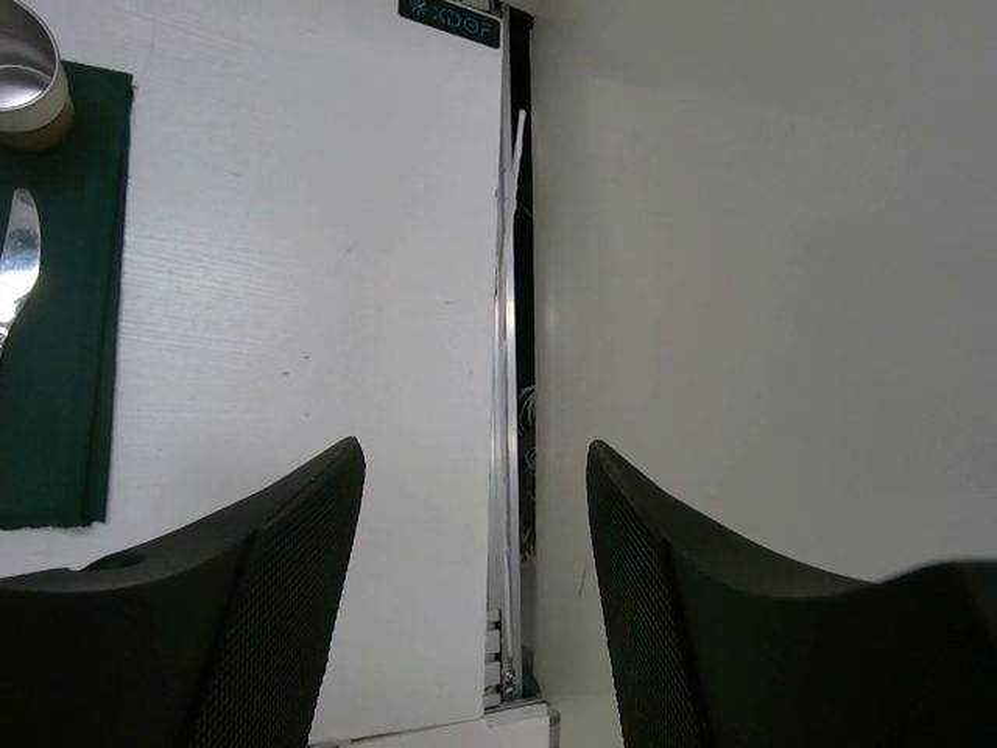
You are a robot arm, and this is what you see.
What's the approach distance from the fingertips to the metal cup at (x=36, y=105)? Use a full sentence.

The gripper's remaining advance to be level with the metal cup at (x=36, y=105) is 30.9 cm.

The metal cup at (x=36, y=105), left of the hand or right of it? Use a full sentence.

Aligning the TCP with the metal cup at (x=36, y=105) requires a shift to the left.

